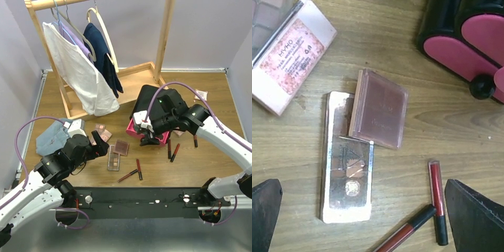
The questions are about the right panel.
Question: I'd like the distance from the camera to the long eyeshadow palette seen at (348, 158). (Unit: millimeters) Roughly is fine.
Answer: 294mm, roughly.

Question: Does the camera see the surface at (502, 133) from a shorter distance than the surface at (311, 28)? Return a boolean.
Answer: False

Question: What is the direct line distance between the surface at (449, 206) and the square blush case seen at (380, 109) (millimeters)? Roughly is fine.
Answer: Close to 171mm.

Question: The square blush case seen at (380, 109) — depth (millimeters)? Roughly is fine.
Answer: About 301mm.

Question: Relative to the camera, is the surface at (449, 206) nearer than the surface at (269, 4)? Return a boolean.
Answer: True

Question: Please report the distance between the lens and the surface at (481, 56). (Unit: millimeters) Roughly is fine.
Answer: Roughly 321mm.

Question: Need depth of the surface at (346, 111) from the camera. (Unit: millimeters) Roughly is fine.
Answer: The depth is 293mm.

Question: I want to know how far the surface at (367, 88) is from the camera. (Unit: millimeters) Roughly is fine.
Answer: 289mm or so.

